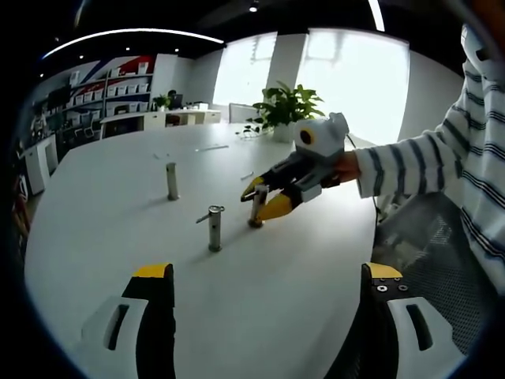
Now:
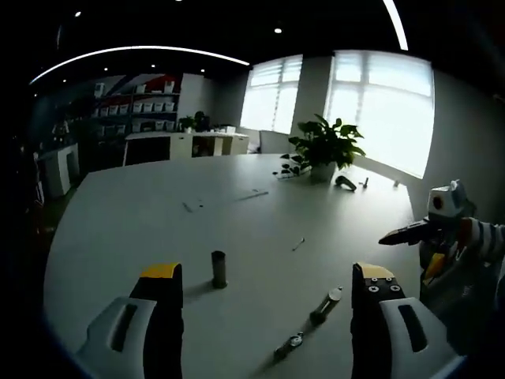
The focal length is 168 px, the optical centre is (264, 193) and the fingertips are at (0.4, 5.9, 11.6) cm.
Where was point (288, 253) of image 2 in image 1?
[237, 180]
